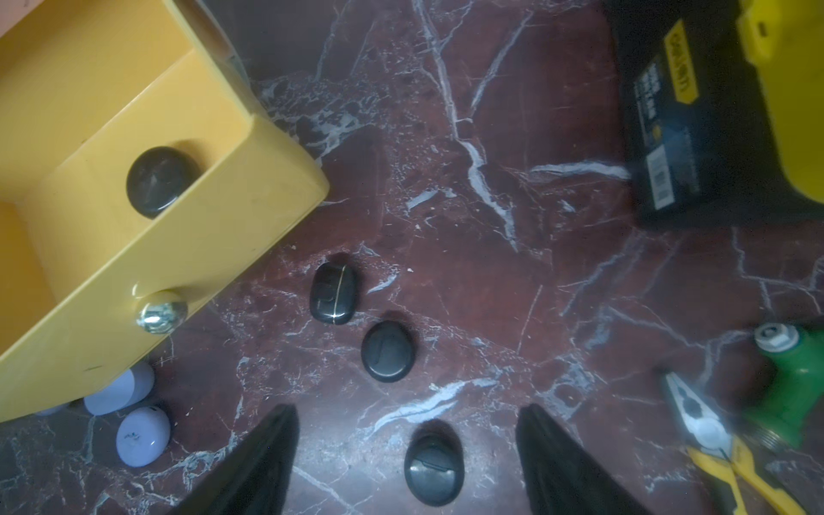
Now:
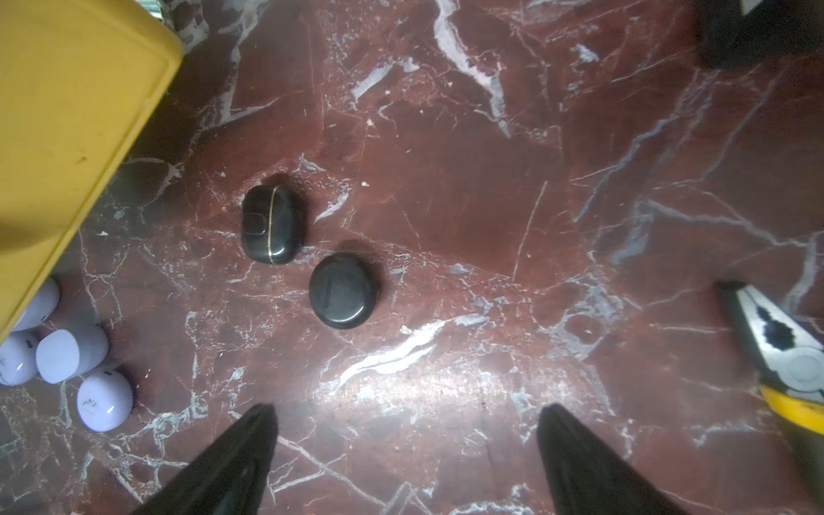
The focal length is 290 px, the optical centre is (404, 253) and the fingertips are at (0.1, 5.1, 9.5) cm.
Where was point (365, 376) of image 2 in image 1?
[397, 424]
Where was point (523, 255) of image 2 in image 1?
[525, 336]
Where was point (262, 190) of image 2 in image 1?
[332, 266]
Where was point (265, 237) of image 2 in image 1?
[332, 303]
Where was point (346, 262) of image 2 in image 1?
[393, 328]
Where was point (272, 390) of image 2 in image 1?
[311, 433]
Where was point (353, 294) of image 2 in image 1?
[399, 355]
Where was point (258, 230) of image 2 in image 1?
[329, 297]
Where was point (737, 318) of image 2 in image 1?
[667, 394]
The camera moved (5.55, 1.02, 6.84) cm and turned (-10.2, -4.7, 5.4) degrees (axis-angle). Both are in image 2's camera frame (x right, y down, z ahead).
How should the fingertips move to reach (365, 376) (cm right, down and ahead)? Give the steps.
Same point in image 1: (397, 424)
Lens distortion: small
Without the rotation = (397, 424) rotated by (10.2, 4.7, -5.4) degrees = (433, 360)
Shift in x = 433 - 365 = 68 px
Pixels from centre = 433 - 404 = 29 px
Depth = (focal length * move right - pixels from centre * move ahead) / shift = (290 * 5.55 - 29 * 6.84) / 68 = (1609.5 - 198.36) / 68 = 1411.14 / 68 = 20.8 cm
Right of the camera: about -2.8 cm
Down from the camera: about 8.2 cm
Offset = (right, down, depth) - fingertips = (-2.8, 8.2, 20.8) - (0.1, 5.1, 9.5) = (-2.9, 3.1, 11.3) cm
If I closed now, would that point be between the fingertips? no
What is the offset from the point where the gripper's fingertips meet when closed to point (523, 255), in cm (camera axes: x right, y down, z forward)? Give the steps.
Same point in image 1: (525, 336)
Lens distortion: small
Without the rotation = (525, 336) rotated by (10.2, 4.7, -5.4) degrees = (555, 272)
Shift in x = 555 - 523 = 32 px
Pixels from centre = 555 - 404 = 151 px
Depth = (focal length * move right - pixels from centre * move ahead) / shift = (290 * 5.55 - 151 * 6.84) / 32 = (1609.5 - 1032.84) / 32 = 576.66 / 32 = 18.0 cm
Right of the camera = (x - centre x) * depth / focal length = (523 - 404) * 18.0 / 290 = 7.4 cm
Down from the camera = (y - centre y) * depth / focal length = (255 - 253) * 18.0 / 290 = 0.1 cm
Offset = (right, down, depth) - fingertips = (7.4, 0.1, 18.0) - (0.1, 5.1, 9.5) = (7.3, -5.0, 8.5) cm
If I closed now, would that point be between the fingertips? no
